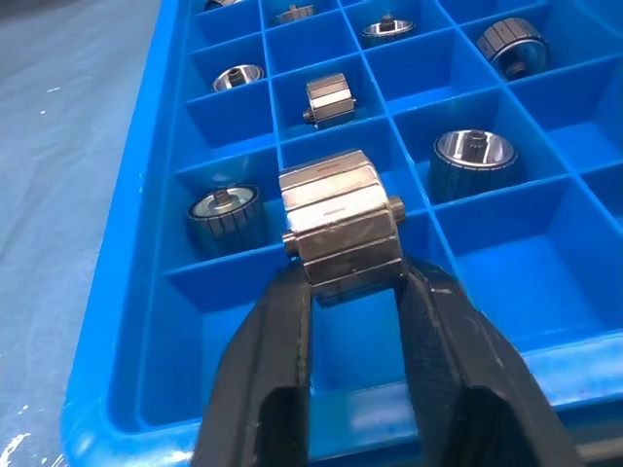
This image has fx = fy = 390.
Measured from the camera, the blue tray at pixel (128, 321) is 11.8 cm away.
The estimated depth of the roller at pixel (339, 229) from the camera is 8.5 cm.
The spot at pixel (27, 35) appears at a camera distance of 47.5 cm.
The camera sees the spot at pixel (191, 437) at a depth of 8.9 cm.
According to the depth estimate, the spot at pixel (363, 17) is 24.3 cm from the camera.
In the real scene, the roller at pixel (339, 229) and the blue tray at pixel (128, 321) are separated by 7.7 cm, point to point.
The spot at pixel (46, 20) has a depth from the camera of 49.4 cm.
